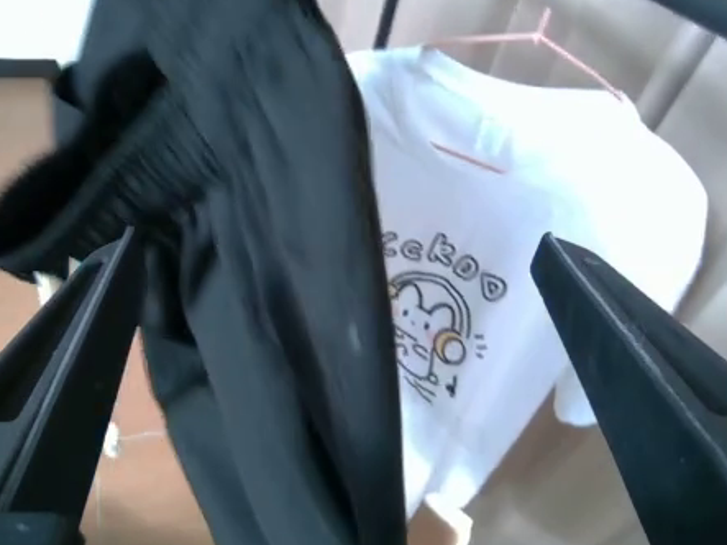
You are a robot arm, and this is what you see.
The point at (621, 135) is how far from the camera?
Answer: I'd estimate 60.4 cm.
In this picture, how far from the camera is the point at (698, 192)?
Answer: 60.1 cm.
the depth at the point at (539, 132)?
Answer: 60.1 cm.
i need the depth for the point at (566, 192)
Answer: The point at (566, 192) sits about 63.2 cm away.
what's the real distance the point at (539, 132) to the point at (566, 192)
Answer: roughly 8.0 cm
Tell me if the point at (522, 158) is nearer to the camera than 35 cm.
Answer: no
